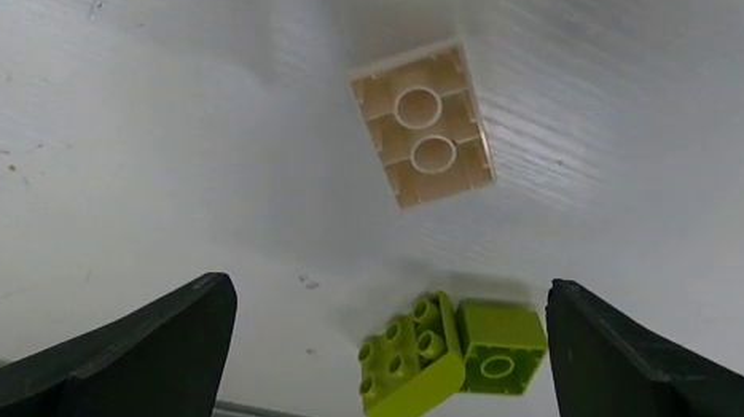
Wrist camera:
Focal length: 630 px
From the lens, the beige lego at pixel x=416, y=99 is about 16.7 centimetres away.
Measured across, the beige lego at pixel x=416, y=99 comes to 3.0 centimetres.
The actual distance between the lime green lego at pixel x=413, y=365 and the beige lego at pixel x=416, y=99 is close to 10.6 centimetres.
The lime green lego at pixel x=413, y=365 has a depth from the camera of 23.0 centimetres.
